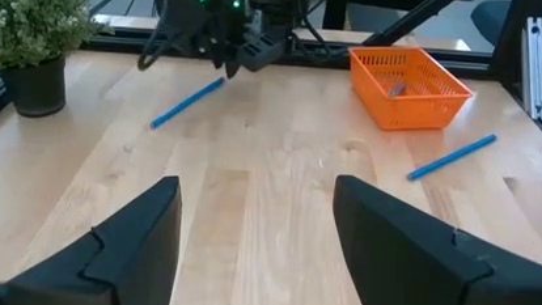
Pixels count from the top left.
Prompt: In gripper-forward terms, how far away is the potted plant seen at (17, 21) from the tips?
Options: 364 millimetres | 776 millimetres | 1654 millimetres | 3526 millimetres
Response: 364 millimetres

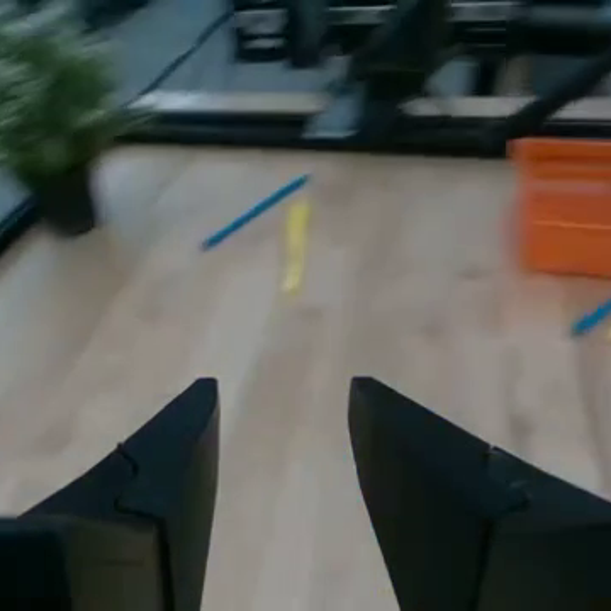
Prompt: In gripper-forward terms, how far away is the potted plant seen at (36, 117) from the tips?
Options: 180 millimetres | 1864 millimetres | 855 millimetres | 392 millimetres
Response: 392 millimetres

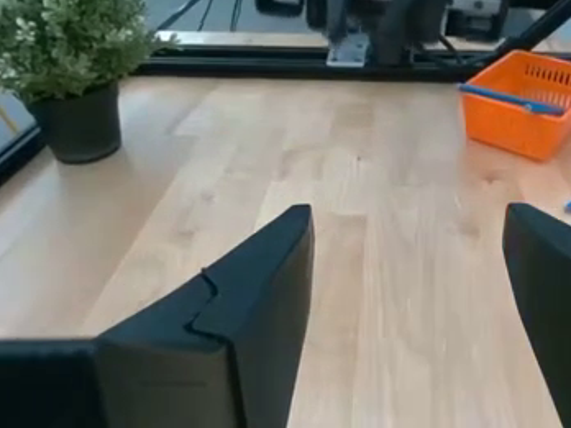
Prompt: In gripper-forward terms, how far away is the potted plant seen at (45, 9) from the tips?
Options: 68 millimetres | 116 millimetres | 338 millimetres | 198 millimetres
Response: 338 millimetres

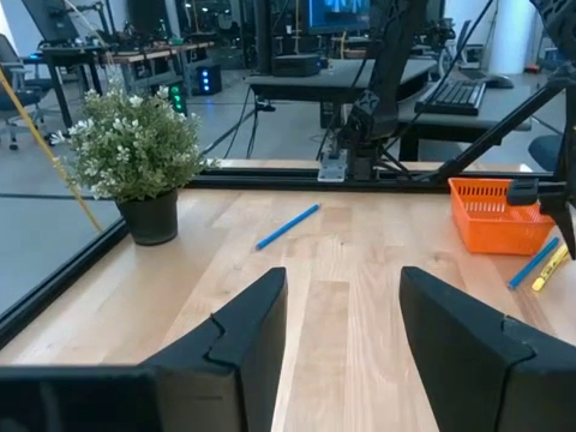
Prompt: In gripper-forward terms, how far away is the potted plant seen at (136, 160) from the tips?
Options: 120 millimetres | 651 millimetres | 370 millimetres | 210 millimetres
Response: 370 millimetres

